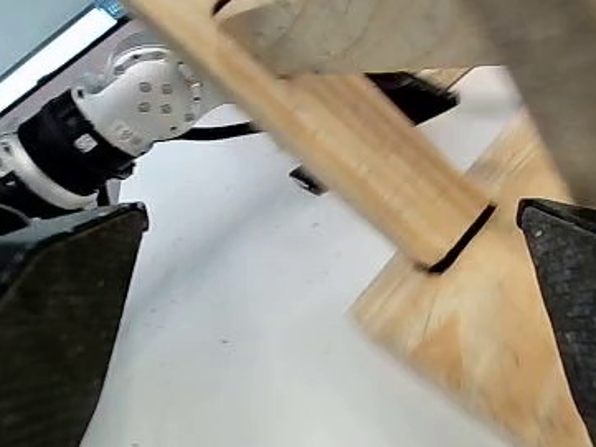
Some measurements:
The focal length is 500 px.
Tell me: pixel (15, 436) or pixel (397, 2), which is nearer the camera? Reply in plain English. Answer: Pixel (15, 436).
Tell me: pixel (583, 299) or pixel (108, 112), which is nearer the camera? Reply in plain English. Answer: Pixel (583, 299).
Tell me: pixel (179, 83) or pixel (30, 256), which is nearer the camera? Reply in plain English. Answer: Pixel (30, 256).
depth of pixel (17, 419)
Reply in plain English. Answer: The depth is 0.065 m.
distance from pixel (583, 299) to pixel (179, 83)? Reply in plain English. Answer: Close to 0.283 m.
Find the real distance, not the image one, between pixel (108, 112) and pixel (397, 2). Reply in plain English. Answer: They're about 0.256 m apart.
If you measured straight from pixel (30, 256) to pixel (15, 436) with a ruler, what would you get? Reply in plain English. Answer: 0.022 m or so.
